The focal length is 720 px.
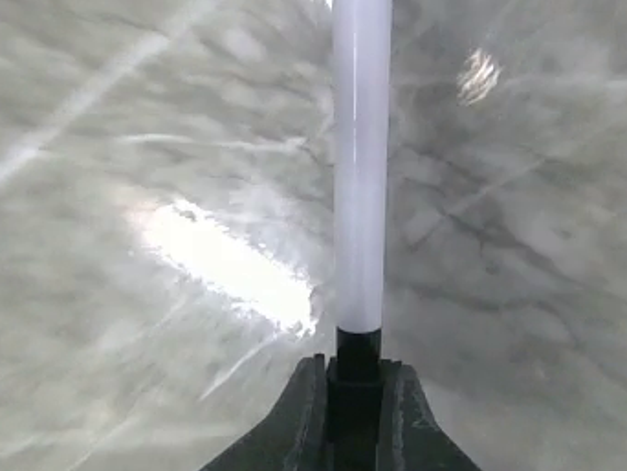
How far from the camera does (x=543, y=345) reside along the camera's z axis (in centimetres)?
18.5

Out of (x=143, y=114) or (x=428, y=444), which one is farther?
(x=143, y=114)

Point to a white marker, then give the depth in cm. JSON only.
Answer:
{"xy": [362, 145], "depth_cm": 12.0}

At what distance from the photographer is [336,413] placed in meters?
0.111

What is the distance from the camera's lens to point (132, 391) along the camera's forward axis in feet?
0.664

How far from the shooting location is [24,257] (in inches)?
7.74

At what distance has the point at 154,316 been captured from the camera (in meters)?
0.196

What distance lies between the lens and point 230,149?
7.19 inches

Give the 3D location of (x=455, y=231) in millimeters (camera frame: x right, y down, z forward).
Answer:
(36, -1, 180)

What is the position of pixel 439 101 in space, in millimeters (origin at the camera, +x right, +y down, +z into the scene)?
(30, -32, 173)

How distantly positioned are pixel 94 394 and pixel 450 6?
13.9 centimetres

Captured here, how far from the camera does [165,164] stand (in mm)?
186

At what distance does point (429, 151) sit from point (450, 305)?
4.0 cm

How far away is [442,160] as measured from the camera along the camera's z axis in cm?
17.7

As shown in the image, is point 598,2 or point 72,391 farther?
point 72,391

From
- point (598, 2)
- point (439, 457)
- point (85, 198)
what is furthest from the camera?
point (85, 198)

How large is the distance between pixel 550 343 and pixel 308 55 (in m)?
0.096

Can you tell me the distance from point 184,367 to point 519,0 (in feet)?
0.416
